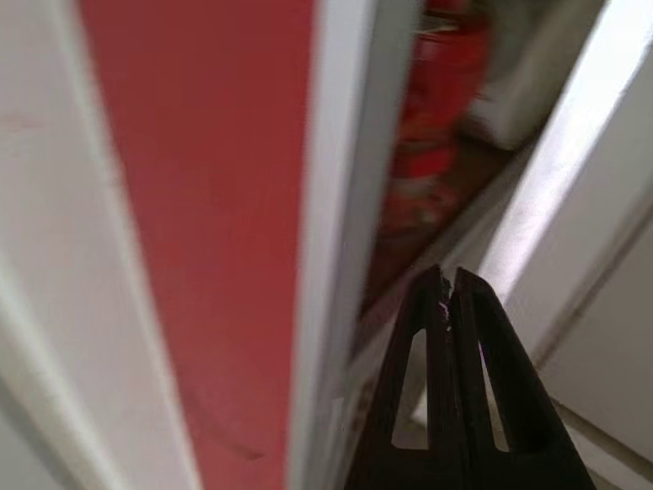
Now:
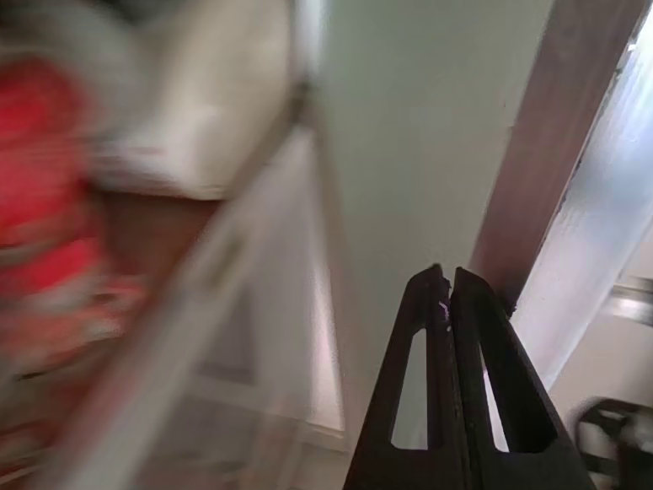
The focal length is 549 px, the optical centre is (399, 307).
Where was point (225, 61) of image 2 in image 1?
[556, 43]
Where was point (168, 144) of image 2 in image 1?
[507, 97]
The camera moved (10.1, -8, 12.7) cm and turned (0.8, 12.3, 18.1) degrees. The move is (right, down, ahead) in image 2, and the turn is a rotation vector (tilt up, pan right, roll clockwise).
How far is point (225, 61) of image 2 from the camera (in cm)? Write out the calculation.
In image 1: (556, 43)
Lens distortion: small
Corrected for the turn = (556, 43) rotated by (-0.8, -12.3, -18.1) degrees = (350, 41)
Shift in x = 350 − 225 = 125 px
Pixels from centre = 350 − 399 = -49 px
Depth = (focal length × move right − pixels from centre × move ahead) / shift = (549 × 10.1 − (-49) × 12.7) / 125 = (5544.9 − (-622.3)) / 125 = 6167.2 / 125 = 49.3 cm
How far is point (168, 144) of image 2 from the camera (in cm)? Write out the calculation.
In image 1: (507, 97)
Lens distortion: small
Corrected for the turn = (507, 97) rotated by (-0.8, -12.3, -18.1) degrees = (321, 102)
Shift in x = 321 − 168 = 153 px
Pixels from centre = 321 − 399 = -78 px
Depth = (focal length × move right − pixels from centre × move ahead) / shift = (549 × 10.1 − (-78) × 12.7) / 153 = (5544.9 − (-990.6)) / 153 = 6535.5 / 153 = 42.7 cm
